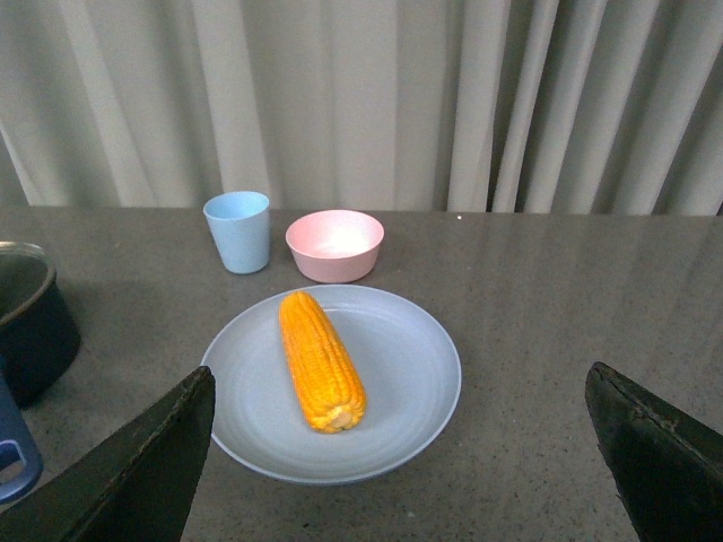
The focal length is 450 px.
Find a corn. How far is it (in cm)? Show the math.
Pixel: (328, 384)
Opposite edges: (291, 371), (346, 351)
Size in the image = √((346 − 291)² + (371 − 351)²) = 59 px
Real size ≈ 4.8 cm
Distance from the camera = focal length × real size ÷ size in the image = 450 × 4.8 ÷ 59 = 36.6 cm
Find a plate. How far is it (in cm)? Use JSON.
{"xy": [402, 352], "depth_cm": 43.3}
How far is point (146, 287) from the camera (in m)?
0.540
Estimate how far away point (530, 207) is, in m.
0.697
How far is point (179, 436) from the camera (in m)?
0.082
